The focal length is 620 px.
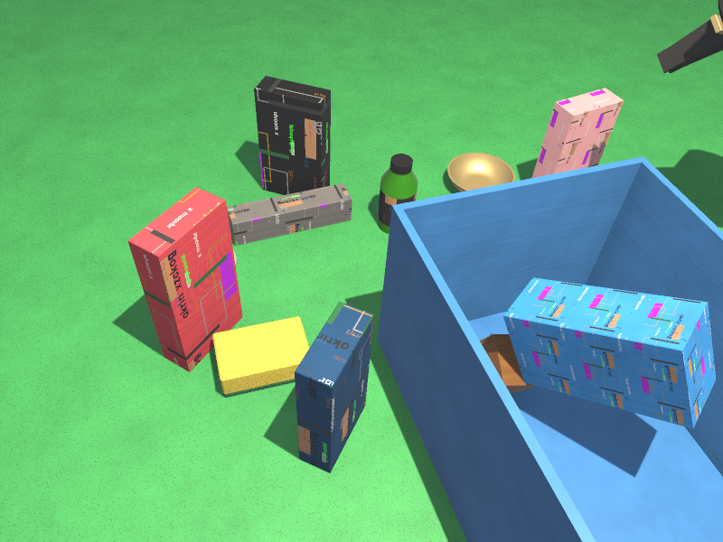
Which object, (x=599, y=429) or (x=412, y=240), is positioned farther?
(x=599, y=429)

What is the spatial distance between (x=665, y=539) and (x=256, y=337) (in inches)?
18.78

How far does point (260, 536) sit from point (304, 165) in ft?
1.658

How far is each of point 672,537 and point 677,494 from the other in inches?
1.90

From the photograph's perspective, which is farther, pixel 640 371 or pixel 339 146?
pixel 339 146

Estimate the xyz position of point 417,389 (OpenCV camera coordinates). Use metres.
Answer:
(0.060, 0.126, 0.662)

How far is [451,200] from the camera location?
626mm

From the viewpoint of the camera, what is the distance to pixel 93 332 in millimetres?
763

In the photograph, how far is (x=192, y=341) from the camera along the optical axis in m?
0.706

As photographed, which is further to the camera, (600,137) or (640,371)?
(600,137)

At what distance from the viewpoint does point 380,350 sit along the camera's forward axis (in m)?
0.766

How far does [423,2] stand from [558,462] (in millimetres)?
1143

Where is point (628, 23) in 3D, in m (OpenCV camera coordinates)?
(0.611, -0.568, 1.426)

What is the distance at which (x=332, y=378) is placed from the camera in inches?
21.23

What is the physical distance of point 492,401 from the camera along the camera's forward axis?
0.486 metres

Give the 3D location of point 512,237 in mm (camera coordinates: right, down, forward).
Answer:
(171, -38, 704)

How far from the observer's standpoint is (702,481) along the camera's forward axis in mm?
665

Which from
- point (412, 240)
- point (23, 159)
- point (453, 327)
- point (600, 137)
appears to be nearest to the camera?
point (453, 327)

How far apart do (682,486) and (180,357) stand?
0.566 meters

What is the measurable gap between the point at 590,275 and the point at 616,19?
90.0 cm

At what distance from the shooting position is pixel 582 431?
2.292 ft

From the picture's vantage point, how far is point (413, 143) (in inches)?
41.96

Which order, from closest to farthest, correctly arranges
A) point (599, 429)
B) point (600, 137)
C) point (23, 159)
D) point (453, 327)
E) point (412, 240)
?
point (453, 327) < point (412, 240) < point (599, 429) < point (600, 137) < point (23, 159)
